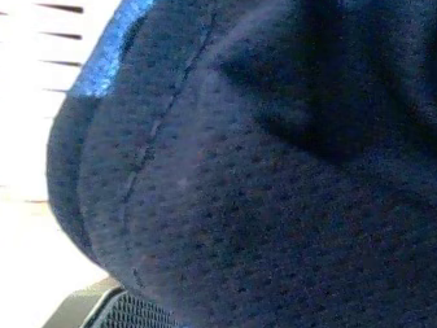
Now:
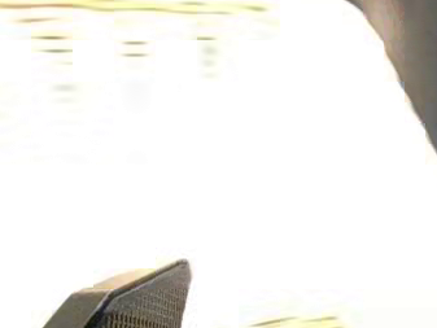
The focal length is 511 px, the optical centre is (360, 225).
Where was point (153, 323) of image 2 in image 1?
on the gripper
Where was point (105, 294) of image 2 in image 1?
on the gripper
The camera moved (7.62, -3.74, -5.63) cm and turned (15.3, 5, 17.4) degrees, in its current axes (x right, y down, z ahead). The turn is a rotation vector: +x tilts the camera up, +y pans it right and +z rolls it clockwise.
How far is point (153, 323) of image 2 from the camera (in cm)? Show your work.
Same point in image 1: it moves with the camera, so can't triangulate
Estimated depth ≈ 9.0 cm
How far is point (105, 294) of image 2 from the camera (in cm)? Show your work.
Same point in image 1: it moves with the camera, so can't triangulate
Estimated depth ≈ 7.9 cm
